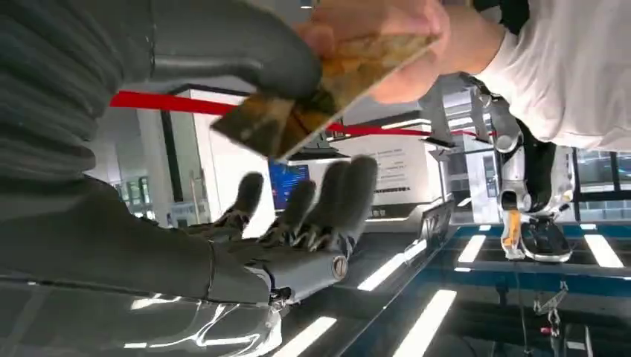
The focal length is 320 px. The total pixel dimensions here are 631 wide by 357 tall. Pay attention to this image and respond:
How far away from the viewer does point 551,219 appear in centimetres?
166.9

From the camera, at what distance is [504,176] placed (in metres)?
1.531

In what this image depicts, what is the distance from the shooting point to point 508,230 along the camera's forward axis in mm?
1659

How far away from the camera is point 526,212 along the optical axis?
1528mm

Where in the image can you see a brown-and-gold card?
(320, 97)

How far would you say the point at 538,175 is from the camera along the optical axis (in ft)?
5.067

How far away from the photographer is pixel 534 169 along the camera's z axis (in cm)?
155.6

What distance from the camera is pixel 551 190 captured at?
1.514m

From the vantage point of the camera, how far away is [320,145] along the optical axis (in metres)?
1.357
